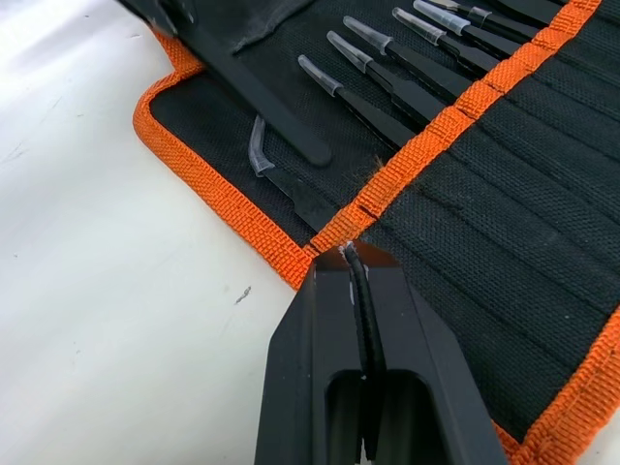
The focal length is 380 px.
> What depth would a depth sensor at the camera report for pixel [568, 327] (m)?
0.093 m
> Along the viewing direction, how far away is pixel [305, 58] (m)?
0.147 m
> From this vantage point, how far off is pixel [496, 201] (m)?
0.111 m
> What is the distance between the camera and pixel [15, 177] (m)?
0.139 m
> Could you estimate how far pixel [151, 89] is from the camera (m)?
0.147 m
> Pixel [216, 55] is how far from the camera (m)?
0.146 m
